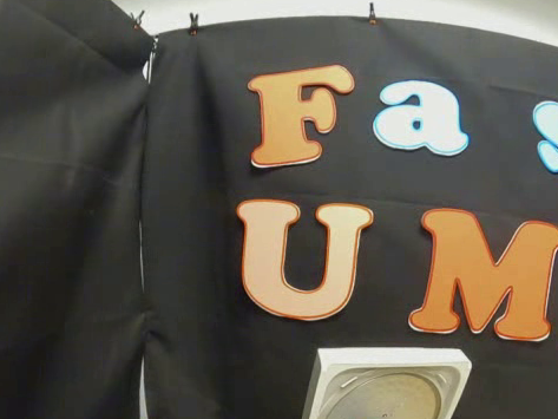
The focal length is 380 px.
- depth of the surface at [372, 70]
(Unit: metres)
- 0.857m.
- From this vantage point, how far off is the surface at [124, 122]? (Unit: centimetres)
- 85.8cm.
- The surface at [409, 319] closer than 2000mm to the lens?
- Yep.
